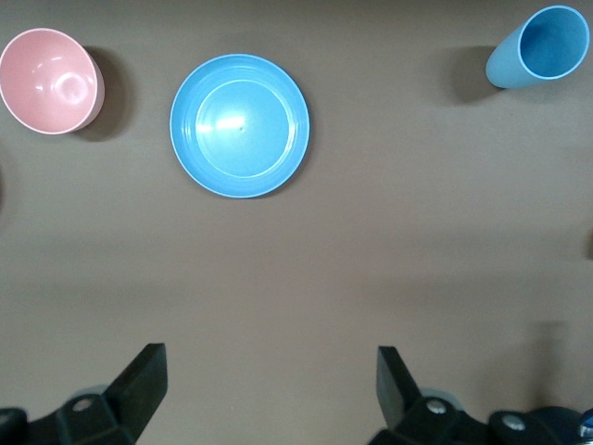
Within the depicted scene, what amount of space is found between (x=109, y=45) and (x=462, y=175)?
1.804 feet

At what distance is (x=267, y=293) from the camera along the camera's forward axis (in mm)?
567

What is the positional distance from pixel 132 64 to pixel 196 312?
0.39 m

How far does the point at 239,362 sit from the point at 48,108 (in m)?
0.48

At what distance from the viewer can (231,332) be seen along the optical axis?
579mm

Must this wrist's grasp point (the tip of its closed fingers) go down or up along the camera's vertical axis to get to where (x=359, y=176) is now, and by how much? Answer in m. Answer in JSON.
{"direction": "up", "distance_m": 0.130}

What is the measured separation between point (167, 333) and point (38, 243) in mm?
250

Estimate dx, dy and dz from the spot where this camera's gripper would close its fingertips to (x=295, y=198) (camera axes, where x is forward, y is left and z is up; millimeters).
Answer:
(378, -5, 98)

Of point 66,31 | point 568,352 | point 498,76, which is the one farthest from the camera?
point 568,352

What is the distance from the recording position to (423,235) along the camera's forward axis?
1.782 ft

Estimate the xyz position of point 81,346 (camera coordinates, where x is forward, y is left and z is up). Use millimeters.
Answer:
(593, 364, -204)

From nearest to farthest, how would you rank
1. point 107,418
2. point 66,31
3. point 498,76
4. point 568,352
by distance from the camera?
1. point 107,418
2. point 498,76
3. point 66,31
4. point 568,352

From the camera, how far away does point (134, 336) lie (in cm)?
58.7

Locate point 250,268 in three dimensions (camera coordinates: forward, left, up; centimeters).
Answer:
(56.1, 7.5, -6.9)

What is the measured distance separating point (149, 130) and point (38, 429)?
1.632 feet

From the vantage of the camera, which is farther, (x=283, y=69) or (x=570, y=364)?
(x=570, y=364)

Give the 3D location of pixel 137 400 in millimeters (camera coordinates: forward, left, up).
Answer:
(122, 55, -61)

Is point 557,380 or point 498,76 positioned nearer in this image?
point 498,76

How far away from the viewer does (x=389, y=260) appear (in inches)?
21.70

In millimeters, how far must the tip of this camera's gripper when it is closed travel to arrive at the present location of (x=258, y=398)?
494

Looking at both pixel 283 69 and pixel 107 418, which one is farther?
pixel 283 69

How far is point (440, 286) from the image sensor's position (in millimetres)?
554

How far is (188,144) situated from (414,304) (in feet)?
1.38

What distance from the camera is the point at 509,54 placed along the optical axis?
1.410ft

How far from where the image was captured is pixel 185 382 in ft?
1.96

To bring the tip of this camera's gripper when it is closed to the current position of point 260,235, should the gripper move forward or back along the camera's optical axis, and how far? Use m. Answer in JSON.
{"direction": "forward", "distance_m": 0.389}

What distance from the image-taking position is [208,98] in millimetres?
515
